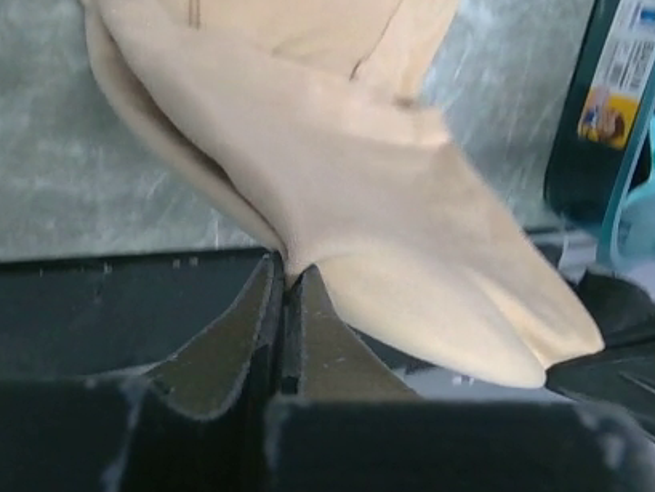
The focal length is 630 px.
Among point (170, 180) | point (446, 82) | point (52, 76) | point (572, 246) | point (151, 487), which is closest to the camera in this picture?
point (151, 487)

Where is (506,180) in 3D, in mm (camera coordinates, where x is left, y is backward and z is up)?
(-159, -556, 59)

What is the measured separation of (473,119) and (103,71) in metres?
0.305

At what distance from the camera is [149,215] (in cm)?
32.7

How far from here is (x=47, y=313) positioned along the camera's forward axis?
30.6 centimetres

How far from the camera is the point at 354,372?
0.084 meters

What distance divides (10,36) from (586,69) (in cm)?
47.7

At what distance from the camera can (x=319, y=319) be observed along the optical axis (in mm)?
105

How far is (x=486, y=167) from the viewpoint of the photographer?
0.526m

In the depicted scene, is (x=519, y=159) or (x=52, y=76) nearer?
(x=52, y=76)

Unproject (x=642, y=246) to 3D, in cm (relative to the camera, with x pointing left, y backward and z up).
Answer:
(-33.0, -65.9, 0.0)

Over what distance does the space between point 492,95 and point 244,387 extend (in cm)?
46.0

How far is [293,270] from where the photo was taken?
13.9cm

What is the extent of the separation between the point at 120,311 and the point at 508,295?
19.8cm

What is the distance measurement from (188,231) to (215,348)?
0.264 meters

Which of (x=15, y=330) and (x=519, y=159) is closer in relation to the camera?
(x=15, y=330)

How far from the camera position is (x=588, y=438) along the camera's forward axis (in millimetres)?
33

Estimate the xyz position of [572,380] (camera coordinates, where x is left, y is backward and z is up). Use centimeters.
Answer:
(-11.9, -31.2, -6.5)

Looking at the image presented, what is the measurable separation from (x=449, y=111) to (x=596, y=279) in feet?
0.641

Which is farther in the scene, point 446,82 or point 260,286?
point 446,82

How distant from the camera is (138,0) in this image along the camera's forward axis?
0.266 meters

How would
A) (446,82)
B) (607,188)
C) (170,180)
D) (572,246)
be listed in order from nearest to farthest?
(170,180) → (446,82) → (607,188) → (572,246)

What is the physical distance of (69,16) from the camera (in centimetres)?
26.1
